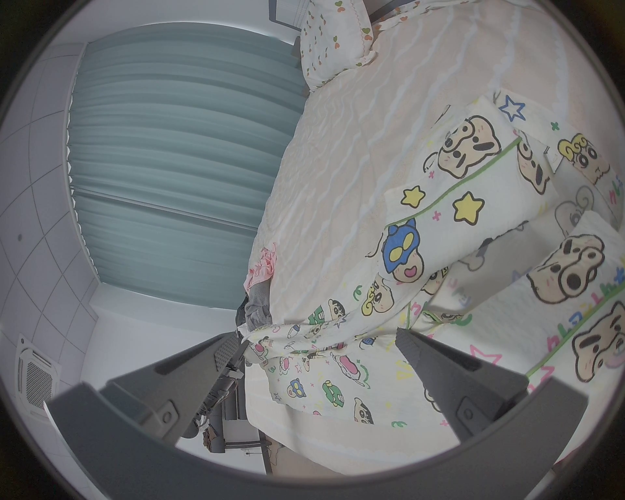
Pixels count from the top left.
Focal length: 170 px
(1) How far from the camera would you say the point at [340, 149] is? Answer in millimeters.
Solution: Roughly 340 mm.
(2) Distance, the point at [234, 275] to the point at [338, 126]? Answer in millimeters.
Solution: Roughly 2114 mm.
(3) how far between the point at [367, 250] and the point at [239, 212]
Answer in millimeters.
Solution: Roughly 1614 mm.
